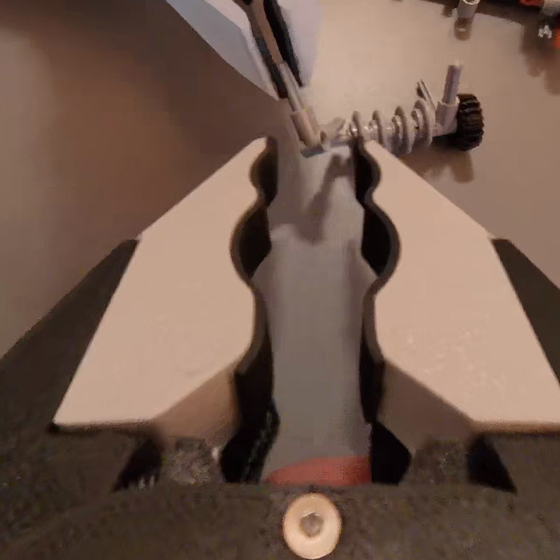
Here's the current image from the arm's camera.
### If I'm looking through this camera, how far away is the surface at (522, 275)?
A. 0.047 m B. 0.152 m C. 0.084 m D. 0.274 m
C

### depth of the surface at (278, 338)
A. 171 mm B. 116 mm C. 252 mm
A

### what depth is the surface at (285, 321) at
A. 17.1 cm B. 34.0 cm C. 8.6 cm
A

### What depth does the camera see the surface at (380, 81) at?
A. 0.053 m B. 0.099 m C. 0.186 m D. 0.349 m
C

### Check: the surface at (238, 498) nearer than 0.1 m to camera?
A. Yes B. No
A

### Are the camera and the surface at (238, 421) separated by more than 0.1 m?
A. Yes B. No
B

